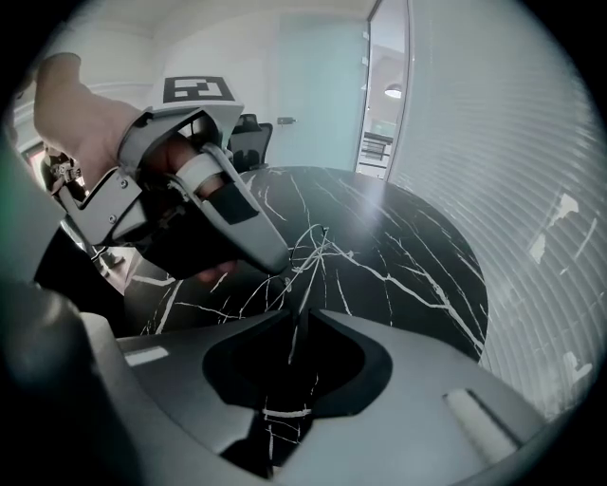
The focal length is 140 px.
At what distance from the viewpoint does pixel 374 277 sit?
168mm

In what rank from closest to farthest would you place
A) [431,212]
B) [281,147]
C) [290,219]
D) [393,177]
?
[290,219], [431,212], [393,177], [281,147]

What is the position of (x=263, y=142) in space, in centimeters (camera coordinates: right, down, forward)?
(-37.1, -94.1, 121.0)

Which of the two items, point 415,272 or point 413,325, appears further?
point 415,272

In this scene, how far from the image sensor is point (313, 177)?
490mm

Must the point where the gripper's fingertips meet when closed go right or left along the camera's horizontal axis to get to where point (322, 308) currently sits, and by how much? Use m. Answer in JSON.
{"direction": "right", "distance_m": 0.029}

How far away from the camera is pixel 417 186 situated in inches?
19.34

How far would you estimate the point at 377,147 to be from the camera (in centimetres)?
156.6

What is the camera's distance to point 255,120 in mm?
1073

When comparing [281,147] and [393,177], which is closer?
[393,177]

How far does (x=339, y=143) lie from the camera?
1391 millimetres

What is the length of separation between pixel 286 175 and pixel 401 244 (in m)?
0.447

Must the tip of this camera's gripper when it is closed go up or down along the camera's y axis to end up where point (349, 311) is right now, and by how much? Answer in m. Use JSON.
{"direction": "down", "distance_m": 0.022}

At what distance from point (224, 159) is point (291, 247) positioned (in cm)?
14.8

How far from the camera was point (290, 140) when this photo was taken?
1.423m

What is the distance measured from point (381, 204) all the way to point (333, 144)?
4.766ft

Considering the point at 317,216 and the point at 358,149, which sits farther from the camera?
the point at 358,149

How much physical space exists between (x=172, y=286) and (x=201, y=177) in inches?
6.41

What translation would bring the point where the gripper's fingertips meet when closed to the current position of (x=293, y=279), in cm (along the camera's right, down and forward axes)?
(-0.2, -0.6, 5.9)

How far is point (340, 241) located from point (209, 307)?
0.650 feet

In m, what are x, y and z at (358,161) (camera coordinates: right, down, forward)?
(0.681, -0.922, 1.504)

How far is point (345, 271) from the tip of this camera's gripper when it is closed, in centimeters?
9.4

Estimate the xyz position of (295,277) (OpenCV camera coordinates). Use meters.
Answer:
(-0.007, 0.046, 0.169)

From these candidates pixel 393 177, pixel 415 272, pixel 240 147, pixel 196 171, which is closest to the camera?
pixel 196 171

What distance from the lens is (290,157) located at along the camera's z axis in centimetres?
153.7

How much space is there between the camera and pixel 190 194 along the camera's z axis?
0.072 metres

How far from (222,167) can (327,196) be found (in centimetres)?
30.8
